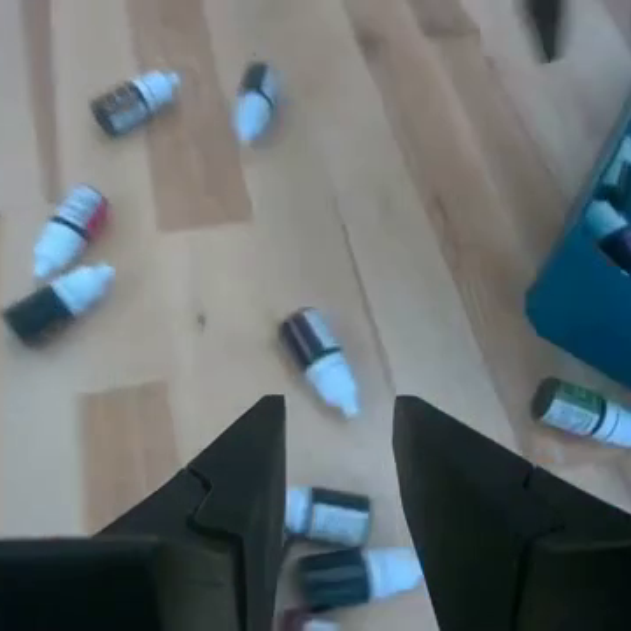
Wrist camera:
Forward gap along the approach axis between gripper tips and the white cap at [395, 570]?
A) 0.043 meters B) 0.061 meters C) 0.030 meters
B
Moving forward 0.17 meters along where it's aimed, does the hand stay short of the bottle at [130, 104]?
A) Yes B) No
A
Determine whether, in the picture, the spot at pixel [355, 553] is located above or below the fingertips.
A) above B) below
B
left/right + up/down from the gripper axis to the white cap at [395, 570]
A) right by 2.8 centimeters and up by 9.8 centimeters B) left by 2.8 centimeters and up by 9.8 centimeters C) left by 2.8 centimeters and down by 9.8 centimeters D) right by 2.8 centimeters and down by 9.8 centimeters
D
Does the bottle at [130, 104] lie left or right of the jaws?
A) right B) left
B
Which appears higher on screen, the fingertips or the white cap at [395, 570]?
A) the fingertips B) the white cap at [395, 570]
A
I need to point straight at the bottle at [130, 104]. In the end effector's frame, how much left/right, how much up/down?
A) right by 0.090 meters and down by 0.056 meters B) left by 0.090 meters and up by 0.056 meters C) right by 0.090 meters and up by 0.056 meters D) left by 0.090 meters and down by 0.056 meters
B
